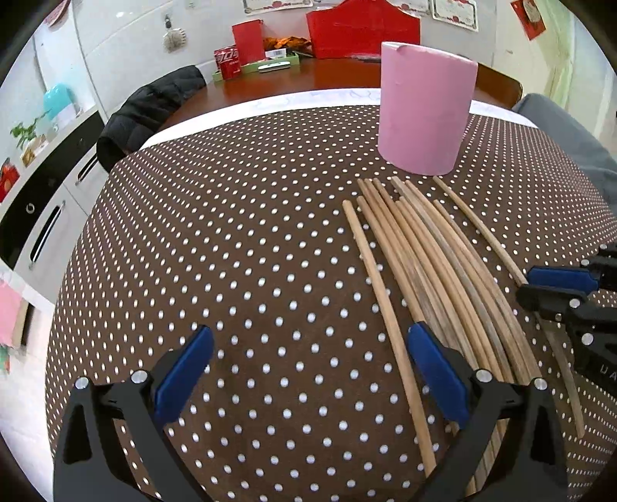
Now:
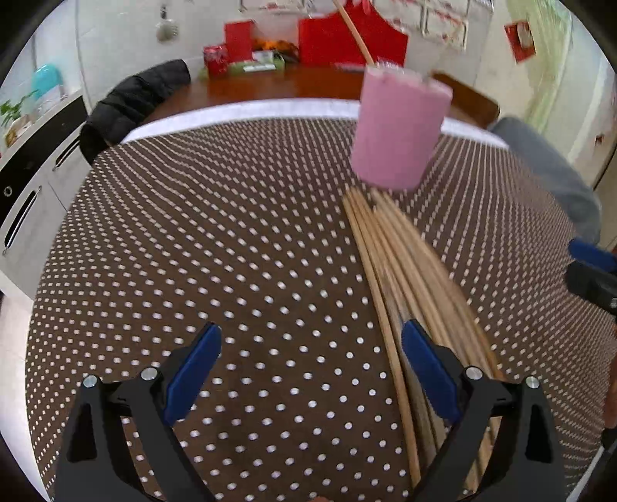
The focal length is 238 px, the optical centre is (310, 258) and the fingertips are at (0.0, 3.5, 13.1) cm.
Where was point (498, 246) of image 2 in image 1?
[542, 233]
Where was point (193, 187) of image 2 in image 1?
[210, 186]
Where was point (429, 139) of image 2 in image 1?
[460, 116]
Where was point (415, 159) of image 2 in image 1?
[447, 140]
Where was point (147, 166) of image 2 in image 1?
[163, 170]
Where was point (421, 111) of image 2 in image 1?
[448, 81]
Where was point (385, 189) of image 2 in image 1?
[416, 176]
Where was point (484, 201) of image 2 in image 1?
[523, 185]
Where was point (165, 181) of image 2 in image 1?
[182, 184]
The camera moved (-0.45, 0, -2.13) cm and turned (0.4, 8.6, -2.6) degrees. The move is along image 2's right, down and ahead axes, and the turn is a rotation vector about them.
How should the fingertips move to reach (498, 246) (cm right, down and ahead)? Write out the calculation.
Match in image 1: (542, 233)
Lens distortion: too large to triangulate
Depth by eye ~ 18.7 cm
Right of the camera ~ 19.4 cm
Down from the camera ~ -1.3 cm
From the fingertips = (right, down, depth) - fingertips = (19.4, -1.3, 18.7) - (0.0, 3.5, 13.1) = (19.4, -4.8, 5.6) cm
Between the fingers? no
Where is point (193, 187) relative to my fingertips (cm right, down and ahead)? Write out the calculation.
Match in image 1: (210, 186)
Lens distortion: too large to triangulate
Depth by eye ~ 20.3 cm
Right of the camera ~ -11.3 cm
Down from the camera ~ -6.9 cm
From the fingertips = (right, down, depth) - fingertips = (-11.3, -6.9, 20.3) - (0.0, 3.5, 13.1) = (-11.3, -10.4, 7.2) cm
Between the fingers? no
